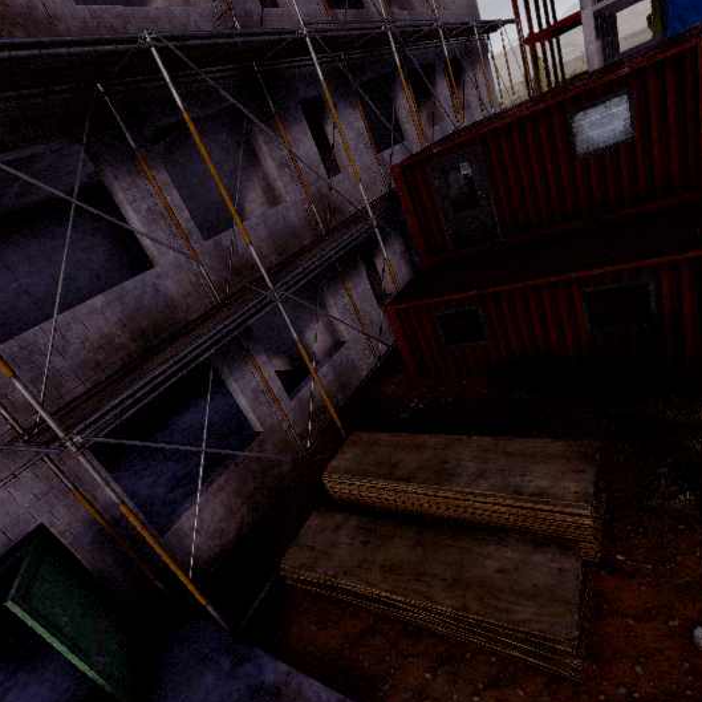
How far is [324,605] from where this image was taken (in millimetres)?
6465

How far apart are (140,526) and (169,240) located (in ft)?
16.8

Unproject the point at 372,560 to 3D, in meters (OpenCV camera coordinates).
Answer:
(0.31, 3.13, 6.15)

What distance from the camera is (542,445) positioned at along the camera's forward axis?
20.6ft

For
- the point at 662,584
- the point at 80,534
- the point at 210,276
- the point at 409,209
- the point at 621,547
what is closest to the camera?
the point at 662,584

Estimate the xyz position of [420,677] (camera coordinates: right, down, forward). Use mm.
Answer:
(852, 4066, 5063)

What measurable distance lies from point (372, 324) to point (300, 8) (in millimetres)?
8533

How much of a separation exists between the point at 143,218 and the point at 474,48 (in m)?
22.2

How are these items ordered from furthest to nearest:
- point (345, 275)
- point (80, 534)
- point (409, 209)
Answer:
point (345, 275), point (409, 209), point (80, 534)

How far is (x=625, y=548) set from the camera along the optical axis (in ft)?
18.2

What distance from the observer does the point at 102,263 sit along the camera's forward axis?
47.9ft

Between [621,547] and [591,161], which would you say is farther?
[591,161]

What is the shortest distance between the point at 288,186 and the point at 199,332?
5.34 meters

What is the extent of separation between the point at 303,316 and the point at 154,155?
20.2ft

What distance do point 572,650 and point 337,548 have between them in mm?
3384

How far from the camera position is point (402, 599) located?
5496 mm

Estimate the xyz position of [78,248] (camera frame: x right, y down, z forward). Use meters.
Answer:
(-9.04, -3.35, 14.03)

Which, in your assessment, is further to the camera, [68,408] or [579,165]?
[579,165]

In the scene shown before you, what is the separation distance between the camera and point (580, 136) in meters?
8.78

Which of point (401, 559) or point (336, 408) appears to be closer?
point (401, 559)

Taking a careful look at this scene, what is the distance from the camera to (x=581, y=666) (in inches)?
177

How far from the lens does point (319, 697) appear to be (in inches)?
206

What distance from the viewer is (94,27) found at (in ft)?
23.9
